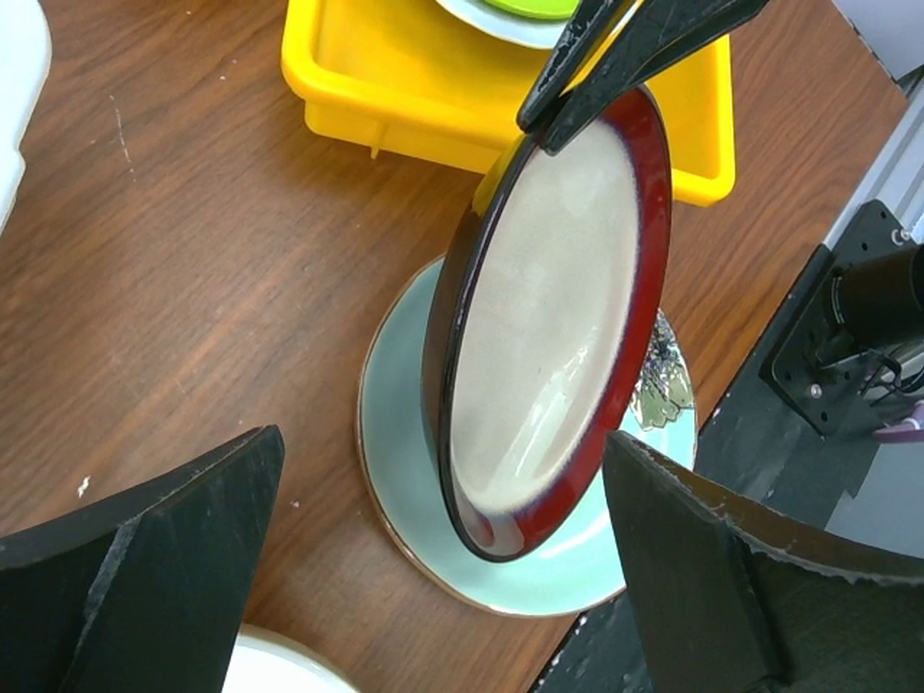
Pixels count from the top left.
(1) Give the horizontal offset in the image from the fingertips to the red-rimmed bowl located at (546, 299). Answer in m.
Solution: 0.040 meters to the right
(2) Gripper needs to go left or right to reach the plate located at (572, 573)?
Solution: Right
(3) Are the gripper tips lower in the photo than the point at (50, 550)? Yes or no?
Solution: No
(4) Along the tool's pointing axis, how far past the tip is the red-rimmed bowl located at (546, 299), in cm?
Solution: 9.0 centimeters
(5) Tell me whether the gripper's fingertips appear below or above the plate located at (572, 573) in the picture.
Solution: Above
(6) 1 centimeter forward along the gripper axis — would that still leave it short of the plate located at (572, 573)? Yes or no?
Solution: Yes
